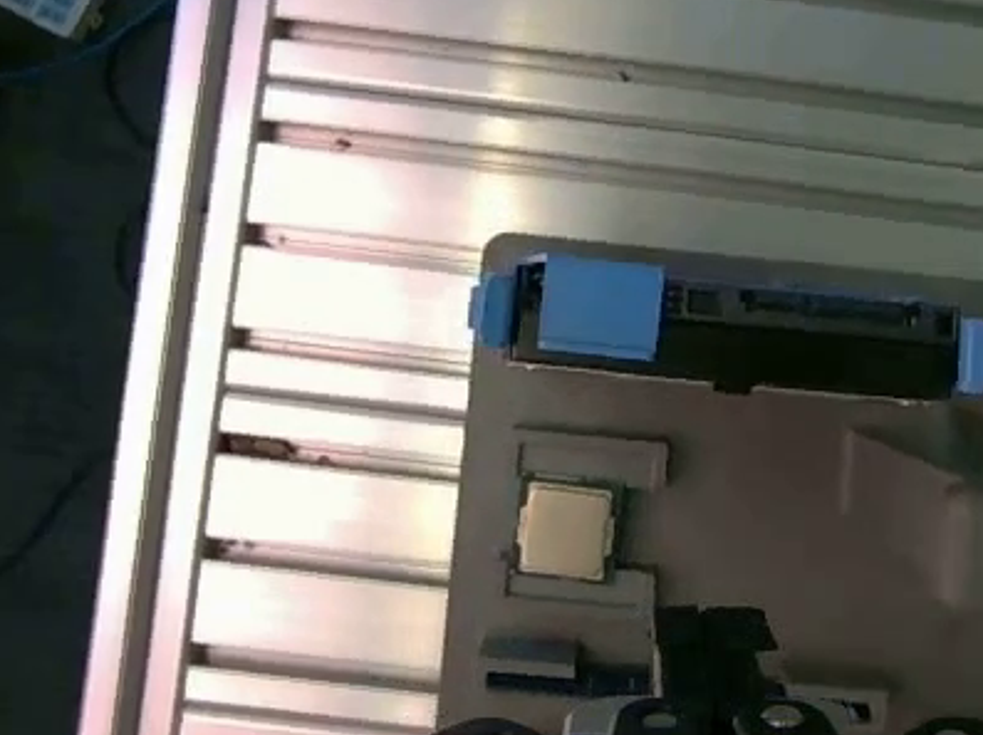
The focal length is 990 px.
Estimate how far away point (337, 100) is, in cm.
37.6
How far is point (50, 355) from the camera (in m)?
1.185
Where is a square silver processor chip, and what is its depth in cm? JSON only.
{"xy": [565, 520], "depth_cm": 35.1}
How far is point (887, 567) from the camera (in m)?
0.367
